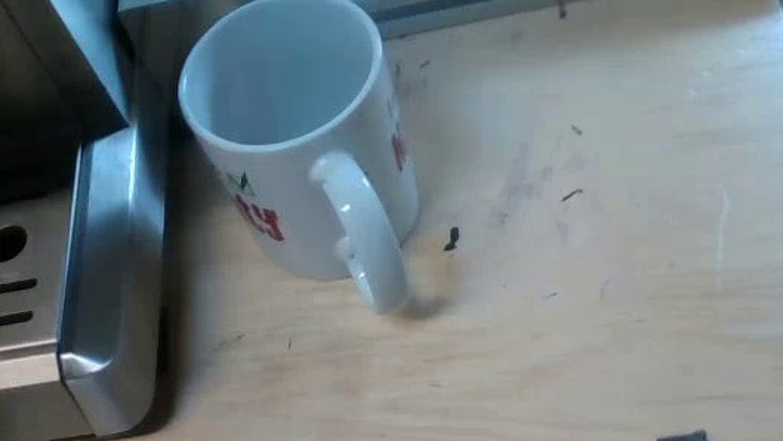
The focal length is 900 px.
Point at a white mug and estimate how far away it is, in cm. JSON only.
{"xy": [287, 116], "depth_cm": 40.9}
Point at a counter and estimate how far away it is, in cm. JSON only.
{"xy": [509, 397], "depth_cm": 36.2}
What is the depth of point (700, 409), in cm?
34.2
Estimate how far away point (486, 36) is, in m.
0.46
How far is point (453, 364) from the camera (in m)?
0.38
